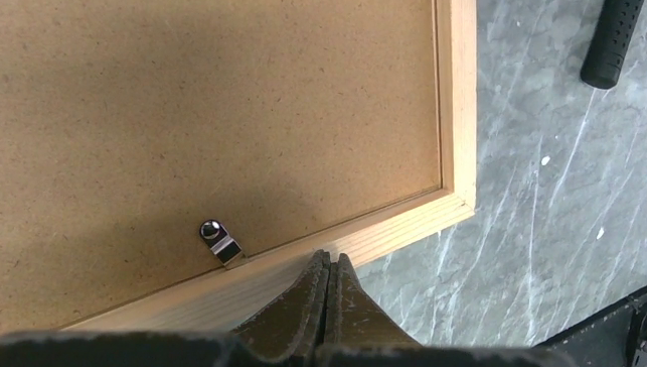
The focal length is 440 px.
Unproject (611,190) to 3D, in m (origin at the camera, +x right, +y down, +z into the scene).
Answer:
(0.209, 0.004, 0.300)

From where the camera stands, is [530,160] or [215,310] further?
[530,160]

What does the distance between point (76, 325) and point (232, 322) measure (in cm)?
4.6

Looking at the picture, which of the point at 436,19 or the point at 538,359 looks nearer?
the point at 538,359

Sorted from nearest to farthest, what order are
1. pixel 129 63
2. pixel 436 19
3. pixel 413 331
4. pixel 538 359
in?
pixel 538 359 < pixel 129 63 < pixel 436 19 < pixel 413 331

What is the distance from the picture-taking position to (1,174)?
111 millimetres

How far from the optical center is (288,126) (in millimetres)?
147

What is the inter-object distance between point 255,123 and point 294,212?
0.035 meters

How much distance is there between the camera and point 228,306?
146mm

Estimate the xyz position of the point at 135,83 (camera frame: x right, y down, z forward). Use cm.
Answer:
(-5.0, -2.7, 12.1)

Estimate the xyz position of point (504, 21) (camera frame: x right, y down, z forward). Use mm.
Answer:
(86, -77, 205)

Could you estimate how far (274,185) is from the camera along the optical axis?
0.149m

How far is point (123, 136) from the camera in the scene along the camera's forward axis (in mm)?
123

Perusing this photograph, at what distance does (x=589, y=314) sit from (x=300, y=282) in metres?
0.316

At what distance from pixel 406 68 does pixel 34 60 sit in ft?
0.382

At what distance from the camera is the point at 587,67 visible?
0.798 ft

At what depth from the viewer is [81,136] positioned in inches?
4.63

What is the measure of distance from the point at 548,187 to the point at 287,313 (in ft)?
0.723

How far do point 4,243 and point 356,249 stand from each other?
0.107 metres

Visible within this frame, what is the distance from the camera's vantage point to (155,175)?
12.9 cm

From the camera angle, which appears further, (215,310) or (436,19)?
(436,19)

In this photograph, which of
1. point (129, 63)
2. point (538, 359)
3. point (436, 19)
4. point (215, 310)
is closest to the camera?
point (538, 359)

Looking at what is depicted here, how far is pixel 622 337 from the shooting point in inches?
14.59
